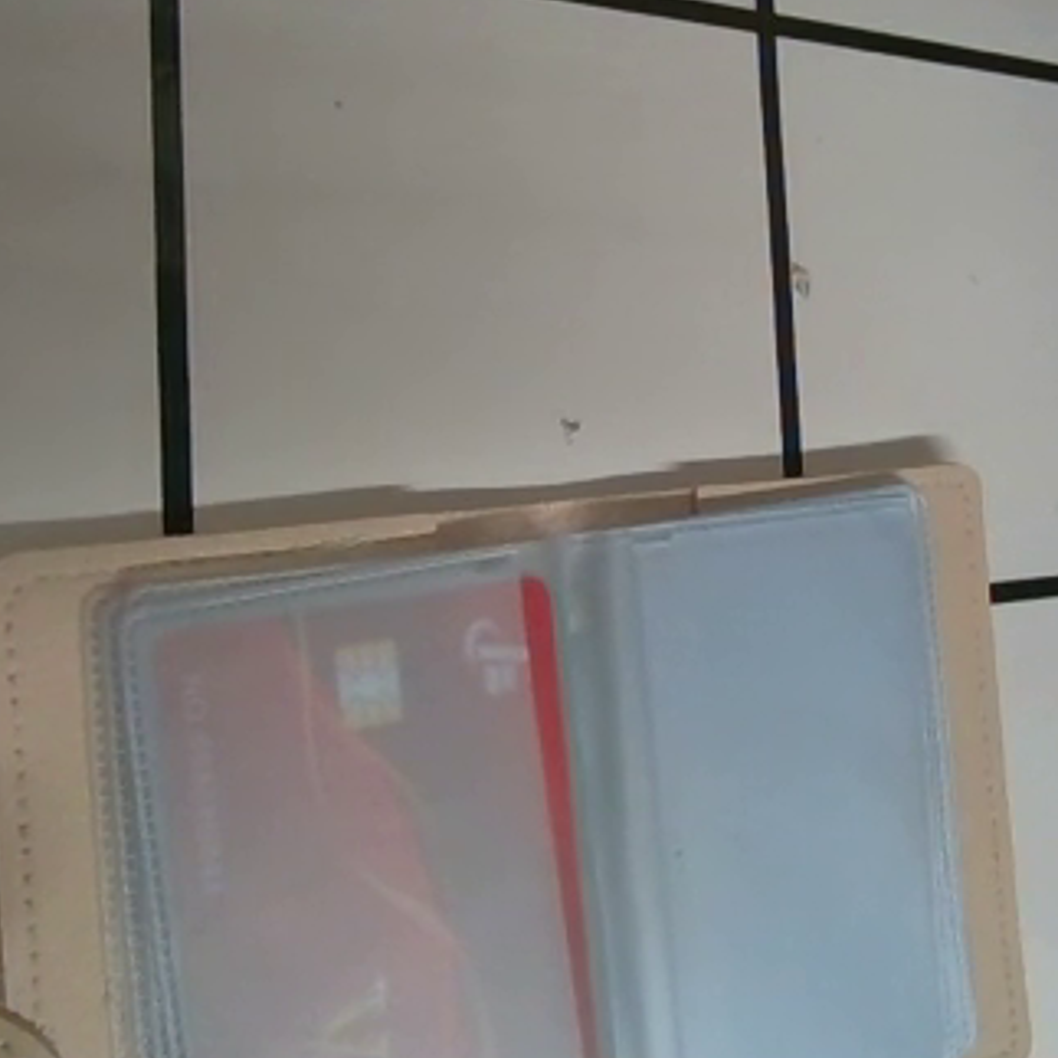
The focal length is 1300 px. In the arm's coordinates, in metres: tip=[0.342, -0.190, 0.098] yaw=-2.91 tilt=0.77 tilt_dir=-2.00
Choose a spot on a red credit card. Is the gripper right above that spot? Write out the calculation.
Red credit card: at (368, 879)
Spot straight below the gripper: (274, 766)
Gap right in the image ≈ 0.013 m
Gap up in the image ≈ -0.015 m
Image right, in the arm's axes = (cos(yaw), sin(yaw)) = (cos(-2.91), sin(-2.91)) = (-0.973, -0.230)
Image up, in the arm's axes = (-sin(yaw), cos(yaw)) = (0.230, -0.973)
Move = gap right * image right + gap up * image up = 0.013 * (-0.973, -0.230) + (-0.015) * (0.230, -0.973) = (-0.016, 0.012) m
Goal = tip + move = (0.342, -0.190) + (-0.016, 0.012) = (0.326, -0.178) m
Distance to move = sqrt((-0.016)^2 + 0.012^2) = 0.02000 m
Lined up (within 0.02 m)? 0.02000 >= 0.02, so no
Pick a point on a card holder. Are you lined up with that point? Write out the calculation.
Card holder: at (499, 846)
Spot straight below the gripper: (274, 766)
Gap right in the image ≈ 0.032 m
Gap up in the image ≈ -0.013 m
Image right, in the arm's axes = (cos(yaw), sin(yaw)) = (cos(-2.91), sin(-2.91)) = (-0.973, -0.230)
Image up, in the arm's axes = (-sin(yaw), cos(yaw)) = (0.230, -0.973)
Move = gap right * image right + gap up * image up = 0.032 * (-0.973, -0.230) + (-0.013) * (0.230, -0.973) = (-0.034, 0.005) m
Goal = tip + move = (0.342, -0.190) + (-0.034, 0.005) = (0.308, -0.185) m
Distance to move = sqrt((-0.034)^2 + 0.005^2) = 0.034 m
Lined up (within 0.02 m)? 0.034 >= 0.02, so no
